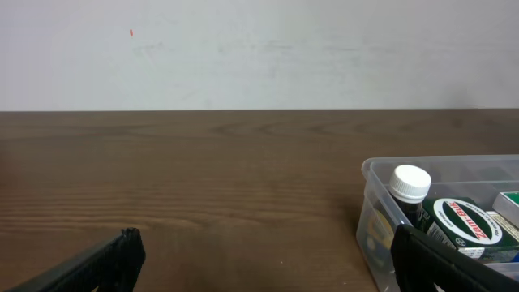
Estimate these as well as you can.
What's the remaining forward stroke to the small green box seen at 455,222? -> approximately 11.8 centimeters
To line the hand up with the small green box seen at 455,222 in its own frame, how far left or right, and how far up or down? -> right: 18.3 centimeters, down: 9.9 centimeters
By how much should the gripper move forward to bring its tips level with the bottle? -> approximately 11.6 centimeters
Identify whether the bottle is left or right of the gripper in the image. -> right
